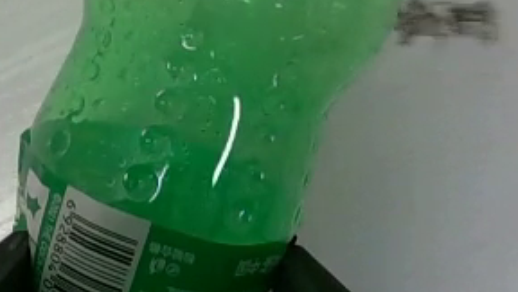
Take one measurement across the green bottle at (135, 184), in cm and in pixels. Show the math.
Physical size: about 5.1 cm
Edges: (21, 152), (296, 231)
Size in the image = sqrt((296 - 21)^2 + (231 - 152)^2) = 286 px
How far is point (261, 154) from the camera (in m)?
0.12
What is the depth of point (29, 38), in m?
0.20
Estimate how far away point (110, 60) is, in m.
0.12
